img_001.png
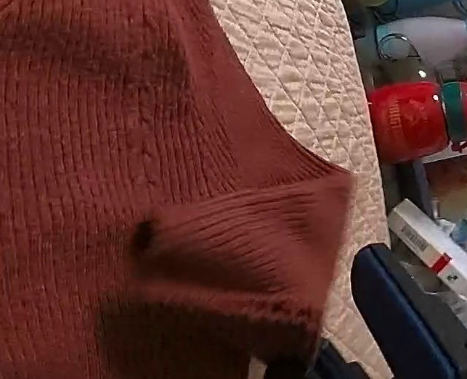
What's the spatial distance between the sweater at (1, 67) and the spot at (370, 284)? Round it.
about 0.12 m
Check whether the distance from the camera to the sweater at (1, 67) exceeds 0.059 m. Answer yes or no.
yes
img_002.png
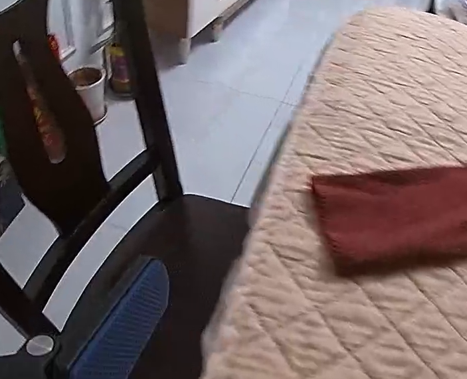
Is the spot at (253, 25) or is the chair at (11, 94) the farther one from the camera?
the spot at (253, 25)
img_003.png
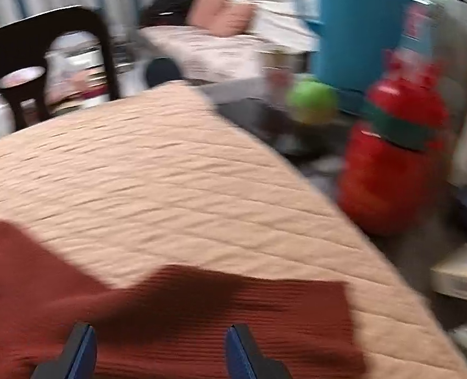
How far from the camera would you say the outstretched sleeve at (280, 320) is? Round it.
about 0.21 m
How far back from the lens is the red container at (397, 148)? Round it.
about 0.24 m
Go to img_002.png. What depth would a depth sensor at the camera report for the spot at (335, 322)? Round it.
about 0.20 m
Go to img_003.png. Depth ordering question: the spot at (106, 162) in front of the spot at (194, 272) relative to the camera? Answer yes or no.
no
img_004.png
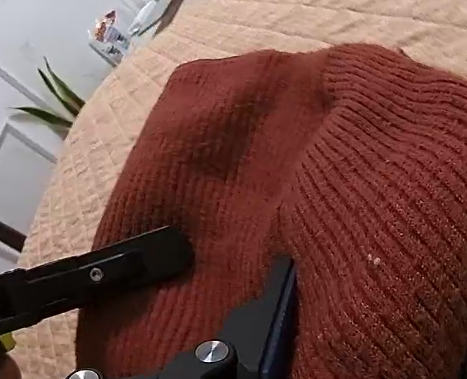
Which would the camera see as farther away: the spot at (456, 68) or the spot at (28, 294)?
the spot at (456, 68)
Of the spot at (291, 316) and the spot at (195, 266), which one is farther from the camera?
the spot at (195, 266)
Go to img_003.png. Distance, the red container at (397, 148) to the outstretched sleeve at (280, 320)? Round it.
about 0.16 m
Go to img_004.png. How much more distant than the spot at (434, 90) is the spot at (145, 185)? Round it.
about 0.09 m
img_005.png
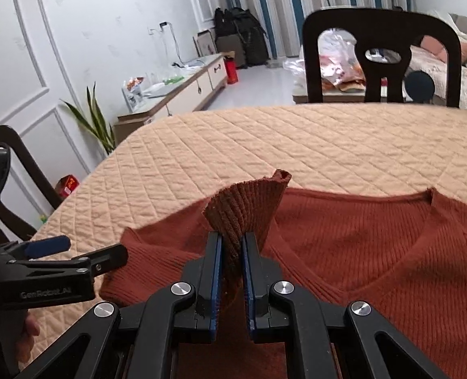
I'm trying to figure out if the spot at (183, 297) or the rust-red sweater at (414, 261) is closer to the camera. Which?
the spot at (183, 297)
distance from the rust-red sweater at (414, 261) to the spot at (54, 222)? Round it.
about 0.45 m
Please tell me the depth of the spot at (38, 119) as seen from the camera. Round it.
about 1.06 m
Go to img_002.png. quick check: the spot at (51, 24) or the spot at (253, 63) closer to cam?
the spot at (51, 24)
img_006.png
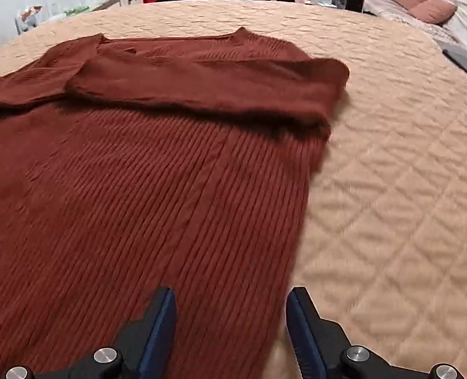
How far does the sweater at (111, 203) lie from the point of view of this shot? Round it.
about 0.16 m
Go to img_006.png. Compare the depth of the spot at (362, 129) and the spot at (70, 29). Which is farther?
the spot at (70, 29)
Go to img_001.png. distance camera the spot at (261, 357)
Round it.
about 0.14 m
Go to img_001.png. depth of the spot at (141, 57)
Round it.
about 0.16 m
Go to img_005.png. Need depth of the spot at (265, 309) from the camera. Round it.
about 0.07 m
